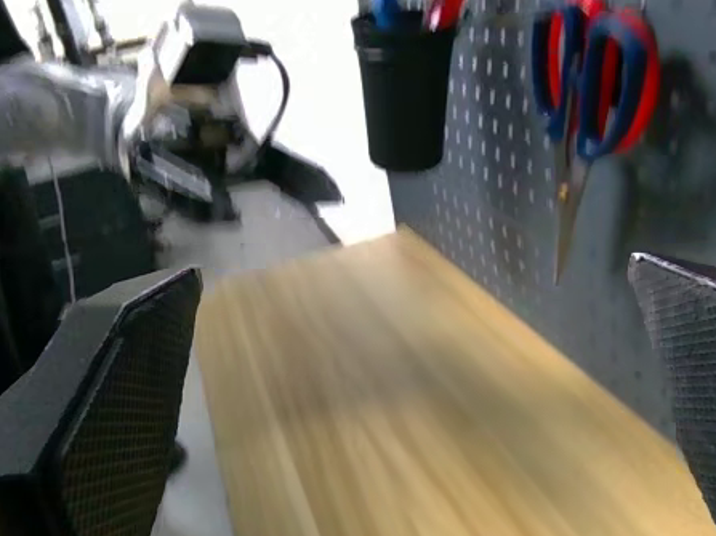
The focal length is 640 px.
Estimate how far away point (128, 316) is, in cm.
7.5
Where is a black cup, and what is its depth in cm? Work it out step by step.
Position in the image: (402, 111)
Opposite edges: (403, 11), (415, 169)
Size in pixels = sqrt((415 - 403)^2 + (169 - 11)^2) = 158 px
Actual size ≈ 11.8 cm
Depth = focal length * actual size / size in pixels = 640 * 11.8 / 158 = 47.8 cm
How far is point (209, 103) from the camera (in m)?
0.41
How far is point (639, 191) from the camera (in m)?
0.37
